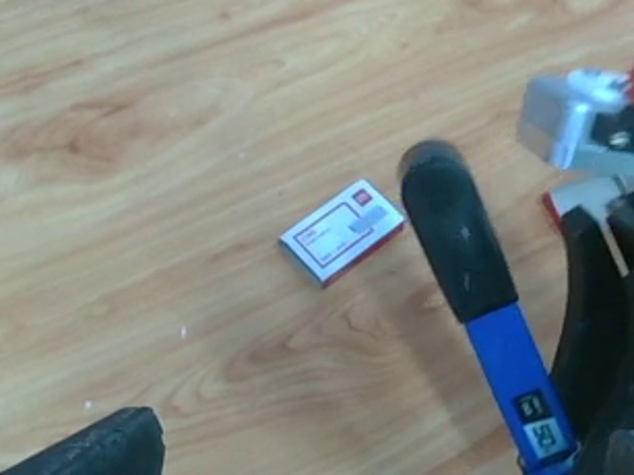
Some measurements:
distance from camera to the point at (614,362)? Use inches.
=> 13.1 inches
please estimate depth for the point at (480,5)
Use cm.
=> 61.2 centimetres
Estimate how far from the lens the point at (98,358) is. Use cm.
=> 44.7 centimetres
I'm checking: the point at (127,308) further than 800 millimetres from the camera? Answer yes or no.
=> No
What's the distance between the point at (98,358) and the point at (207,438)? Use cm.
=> 7.6 centimetres
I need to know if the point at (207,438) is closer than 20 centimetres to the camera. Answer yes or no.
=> No
